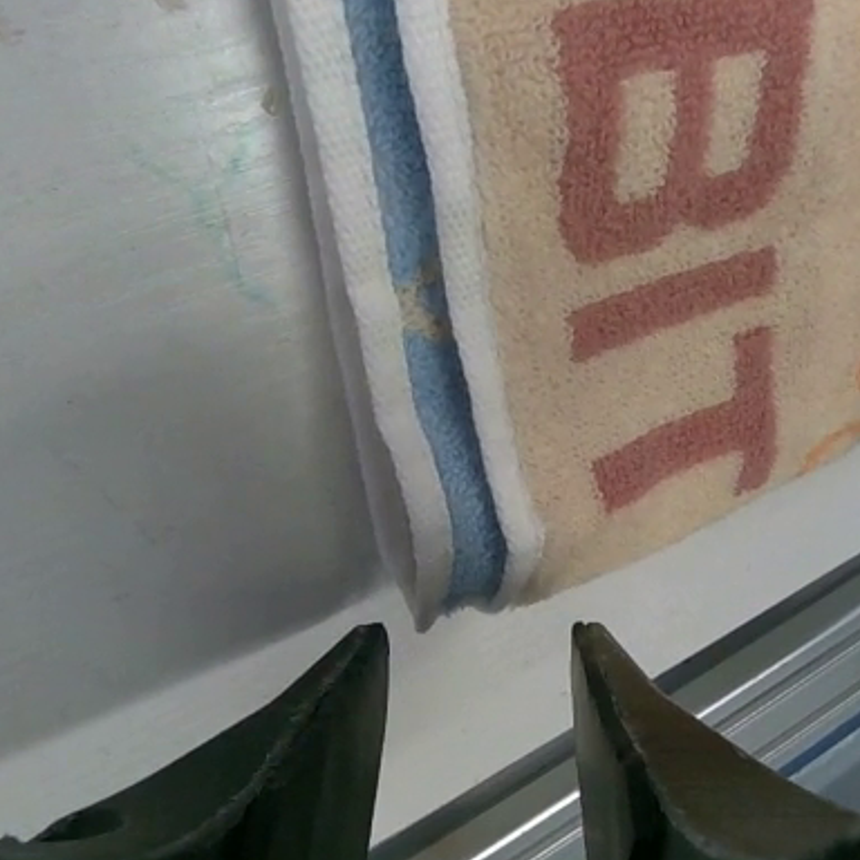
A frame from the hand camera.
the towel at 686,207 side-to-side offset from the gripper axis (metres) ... 0.03 right
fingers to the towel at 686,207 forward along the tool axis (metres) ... 0.04
